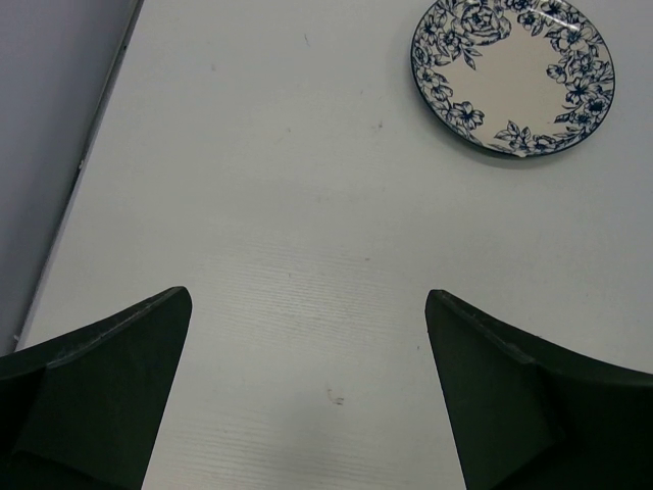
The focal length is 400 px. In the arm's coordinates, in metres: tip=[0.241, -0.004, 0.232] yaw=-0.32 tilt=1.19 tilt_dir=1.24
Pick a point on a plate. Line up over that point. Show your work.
Plate: pixel (513, 75)
Going straight down, the gripper lands at: (306, 342)
Gap right in the picture ≈ 0.219 m
Gap up in the picture ≈ 0.283 m
Picture right, in the arm's axes = (cos(yaw), sin(yaw)) = (cos(-0.32), sin(-0.32)) = (0.949, -0.315)
Picture up, in the arm's axes = (-sin(yaw), cos(yaw)) = (0.315, 0.949)
Move = gap right × picture right + gap up × picture up = 0.219 × (0.949, -0.315) + 0.283 × (0.315, 0.949) = (0.297, 0.200) m
Target = tip + move = (0.241, -0.004) + (0.297, 0.200) = (0.538, 0.196) m
Length of the move = √(0.297² + 0.200²) = 0.358 m
Lined up before moving (within 0.02 m)? 0.358 ≥ 0.02, so no
